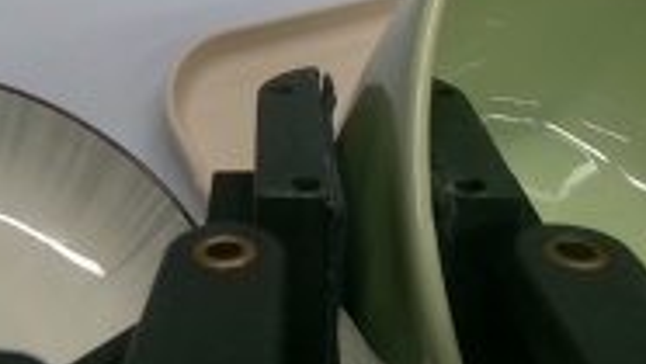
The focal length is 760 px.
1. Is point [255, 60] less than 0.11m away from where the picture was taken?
no
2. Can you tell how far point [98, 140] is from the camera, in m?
0.199m
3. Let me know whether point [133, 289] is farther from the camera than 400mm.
no
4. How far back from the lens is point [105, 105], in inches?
9.5in
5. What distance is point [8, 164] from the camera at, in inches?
7.9in
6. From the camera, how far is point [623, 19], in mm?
130mm
